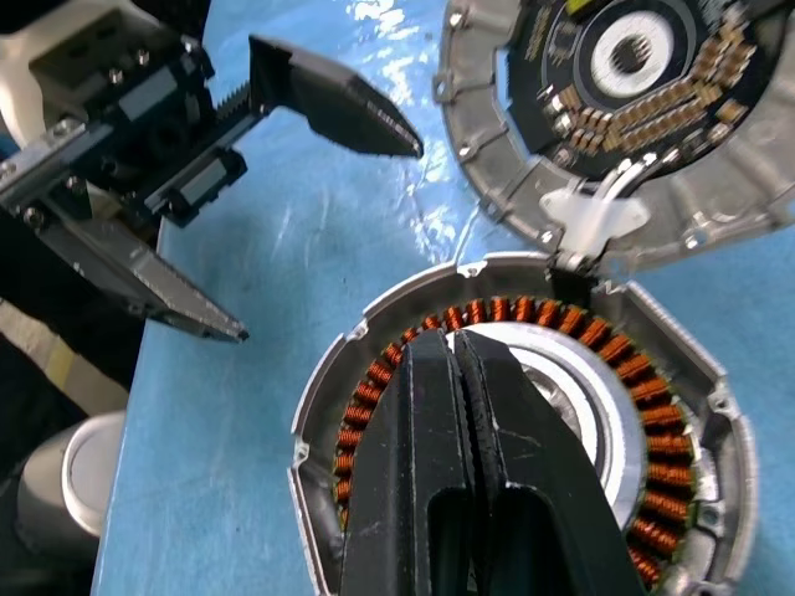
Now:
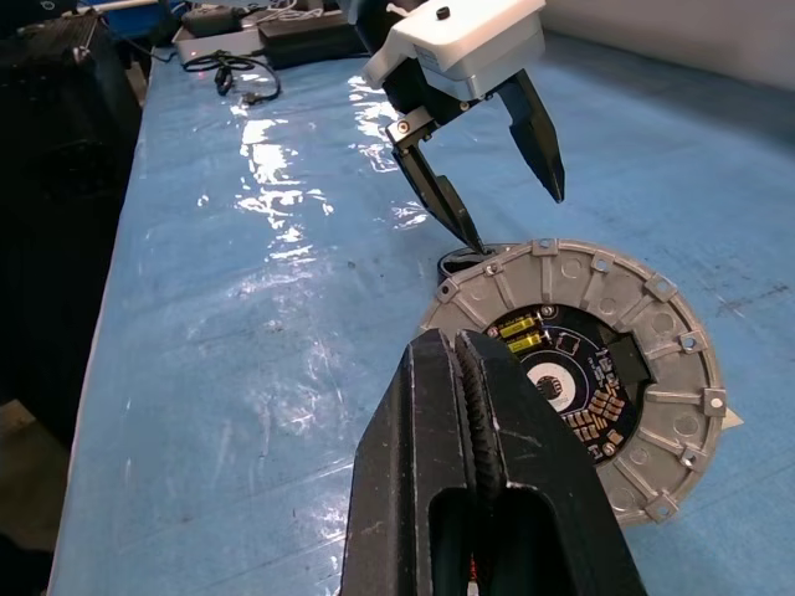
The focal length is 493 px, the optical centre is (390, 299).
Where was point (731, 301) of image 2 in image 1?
out of view
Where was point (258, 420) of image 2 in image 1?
[317, 199]
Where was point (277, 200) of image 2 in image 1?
out of view
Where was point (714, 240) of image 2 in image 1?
out of view
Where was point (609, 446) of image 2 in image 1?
[717, 129]
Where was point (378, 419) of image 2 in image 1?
on the gripper
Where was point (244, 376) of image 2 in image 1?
[307, 161]
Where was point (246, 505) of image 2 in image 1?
[300, 275]
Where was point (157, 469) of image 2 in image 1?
[223, 249]
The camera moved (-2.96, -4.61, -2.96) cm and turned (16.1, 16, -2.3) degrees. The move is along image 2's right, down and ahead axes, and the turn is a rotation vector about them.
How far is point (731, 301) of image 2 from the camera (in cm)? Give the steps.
In image 1: out of view, so can't triangulate
Depth by eye ≈ 28.5 cm
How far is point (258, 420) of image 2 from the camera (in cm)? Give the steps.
In image 1: (317, 199)
Lens distortion: small
With the camera's turn undone = (317, 199) rotated by (-16.1, -16, 2.3) degrees = (170, 331)
Shift in y = 331 - 420 = -89 px
Pixels from centre = 331 - 299 = 32 px
Depth = (focal length · move down - pixels from centre · move ahead) / shift = (493 · (-4.61) - 32 · (-2.96)) / (-89) = (-2272.73 - (-94.72)) / (-89) = -2178.01 / (-89) = 24.5 cm
